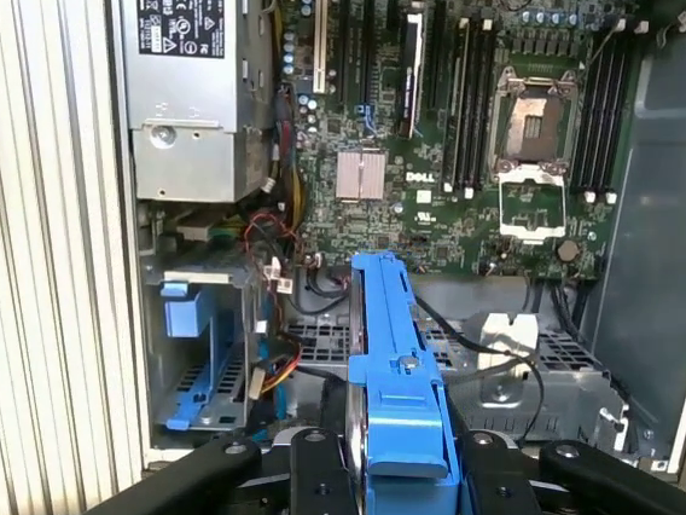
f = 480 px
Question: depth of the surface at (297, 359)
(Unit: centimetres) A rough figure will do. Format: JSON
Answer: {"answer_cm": 33}

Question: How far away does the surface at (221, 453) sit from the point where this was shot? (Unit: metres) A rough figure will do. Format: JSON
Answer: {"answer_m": 0.10}

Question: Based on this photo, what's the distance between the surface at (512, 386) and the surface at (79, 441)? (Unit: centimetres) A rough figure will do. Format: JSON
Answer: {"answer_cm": 35}

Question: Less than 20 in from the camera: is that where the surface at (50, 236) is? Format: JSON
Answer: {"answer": true}

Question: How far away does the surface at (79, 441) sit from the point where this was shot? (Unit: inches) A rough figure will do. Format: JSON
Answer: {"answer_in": 14}

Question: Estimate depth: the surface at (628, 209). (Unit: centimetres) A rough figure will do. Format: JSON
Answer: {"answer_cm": 45}

